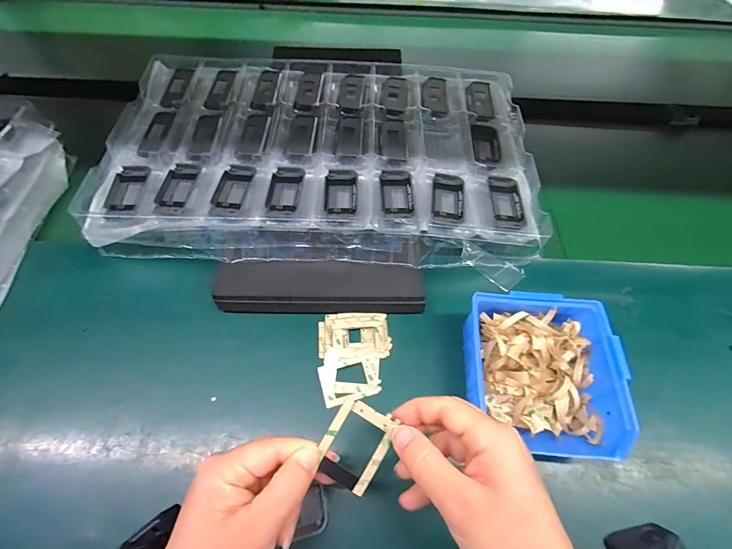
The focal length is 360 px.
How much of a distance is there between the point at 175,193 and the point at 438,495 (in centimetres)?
39.5

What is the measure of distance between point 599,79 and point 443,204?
31.18 inches

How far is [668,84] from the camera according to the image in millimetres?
891

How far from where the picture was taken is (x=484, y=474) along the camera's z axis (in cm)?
19.6

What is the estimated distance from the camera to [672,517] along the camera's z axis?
30.5cm

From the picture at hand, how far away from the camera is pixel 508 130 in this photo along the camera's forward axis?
1.595 feet

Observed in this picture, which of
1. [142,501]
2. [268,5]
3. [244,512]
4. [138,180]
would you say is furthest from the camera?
[268,5]

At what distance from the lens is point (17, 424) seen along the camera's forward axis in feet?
1.12

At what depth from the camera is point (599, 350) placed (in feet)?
1.07

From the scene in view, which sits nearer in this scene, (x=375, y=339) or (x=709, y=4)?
(x=375, y=339)

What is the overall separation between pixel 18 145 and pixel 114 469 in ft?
1.31

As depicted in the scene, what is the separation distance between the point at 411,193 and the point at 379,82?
0.704ft

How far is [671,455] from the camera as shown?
32.9 cm

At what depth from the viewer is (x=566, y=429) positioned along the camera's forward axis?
320 millimetres

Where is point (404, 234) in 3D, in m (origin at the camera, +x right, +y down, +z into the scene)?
(0.042, -0.044, 0.394)

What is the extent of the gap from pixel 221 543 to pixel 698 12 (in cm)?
140.2

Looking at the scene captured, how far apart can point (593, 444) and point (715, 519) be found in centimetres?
11.9

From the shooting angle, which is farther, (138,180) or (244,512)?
(138,180)

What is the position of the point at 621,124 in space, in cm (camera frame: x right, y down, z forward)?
(44.7, -26.2, 62.7)

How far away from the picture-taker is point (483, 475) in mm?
196

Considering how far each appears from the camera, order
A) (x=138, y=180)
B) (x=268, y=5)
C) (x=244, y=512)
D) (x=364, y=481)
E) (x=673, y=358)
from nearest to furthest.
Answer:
(x=244, y=512) < (x=364, y=481) < (x=673, y=358) < (x=138, y=180) < (x=268, y=5)

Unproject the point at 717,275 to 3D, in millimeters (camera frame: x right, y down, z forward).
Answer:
(409, 2, 417)

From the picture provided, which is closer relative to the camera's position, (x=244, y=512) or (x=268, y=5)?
(x=244, y=512)
